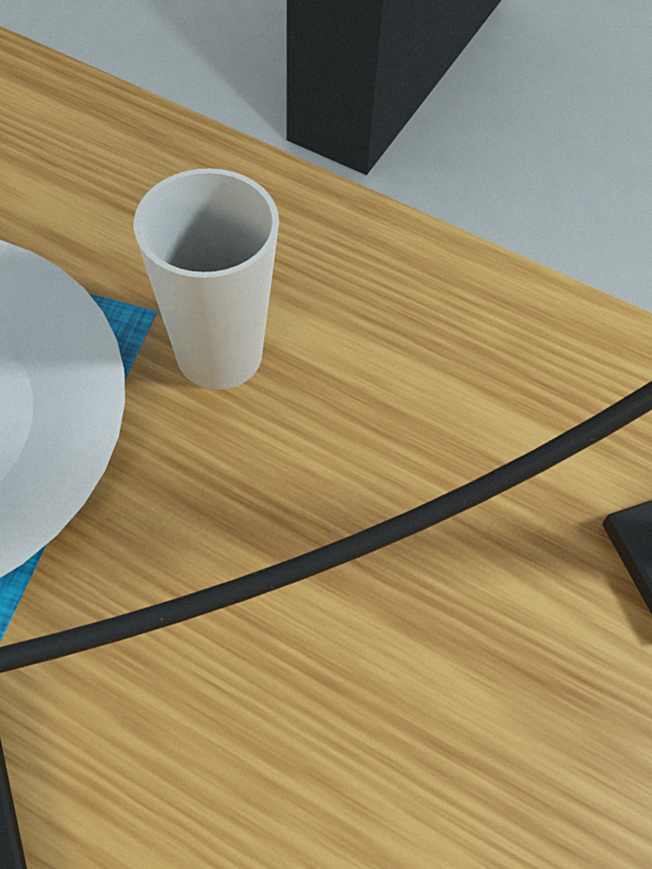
How far is the cup at (206, 240) from me, looking through this camera (millimeters)? Format: JSON
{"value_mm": 515}
Depth difference? the surface at (14, 271) vs. the surface at (541, 801). (Unit: millimeters) Format: JSON
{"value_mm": 119}
Please give distance of the surface at (314, 868) from the cup at (206, 240). (Unit: millimeters) Format: JSON
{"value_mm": 298}
